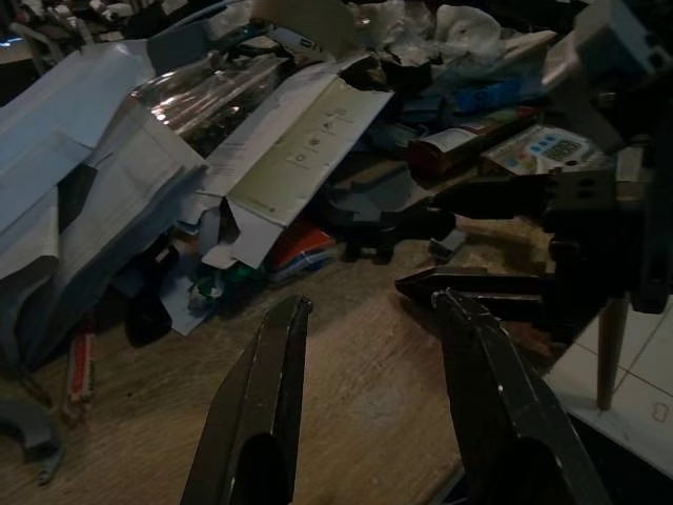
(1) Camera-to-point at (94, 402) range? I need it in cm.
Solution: Close to 20.5 cm.
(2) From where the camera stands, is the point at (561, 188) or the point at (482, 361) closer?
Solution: The point at (482, 361), by the look of it.
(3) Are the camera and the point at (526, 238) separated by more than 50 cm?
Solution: no
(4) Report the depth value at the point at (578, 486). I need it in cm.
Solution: The depth is 6.2 cm.
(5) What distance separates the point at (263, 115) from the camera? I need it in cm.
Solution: About 31.0 cm.
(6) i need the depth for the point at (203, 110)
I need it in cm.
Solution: It's roughly 28.5 cm from the lens.
